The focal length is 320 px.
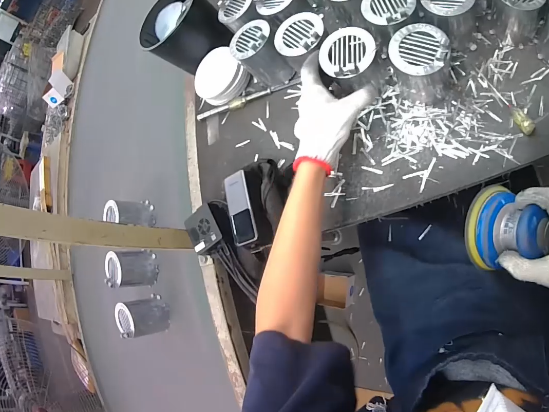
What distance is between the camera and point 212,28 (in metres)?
0.612

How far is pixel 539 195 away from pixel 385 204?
0.248 m

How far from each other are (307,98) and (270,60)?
16.6 cm

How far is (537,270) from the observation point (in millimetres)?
253

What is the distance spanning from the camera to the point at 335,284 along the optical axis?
1.217 metres

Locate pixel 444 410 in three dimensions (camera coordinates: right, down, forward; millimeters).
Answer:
(149, 213, 232)

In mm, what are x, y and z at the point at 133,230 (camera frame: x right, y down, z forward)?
(-246, 48, 507)

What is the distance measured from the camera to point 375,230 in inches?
25.42

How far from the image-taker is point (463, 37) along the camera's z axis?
0.381 meters

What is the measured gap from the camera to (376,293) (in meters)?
0.601

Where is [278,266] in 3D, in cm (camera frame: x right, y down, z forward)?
(0.3, 7.4, 38.5)

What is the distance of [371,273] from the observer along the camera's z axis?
627mm

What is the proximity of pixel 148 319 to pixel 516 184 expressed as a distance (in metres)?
0.891

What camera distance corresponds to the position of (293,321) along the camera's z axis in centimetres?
36.2

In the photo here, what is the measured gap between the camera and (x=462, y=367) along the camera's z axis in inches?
10.77

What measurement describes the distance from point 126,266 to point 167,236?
0.202 m

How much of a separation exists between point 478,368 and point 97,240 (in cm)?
53.5
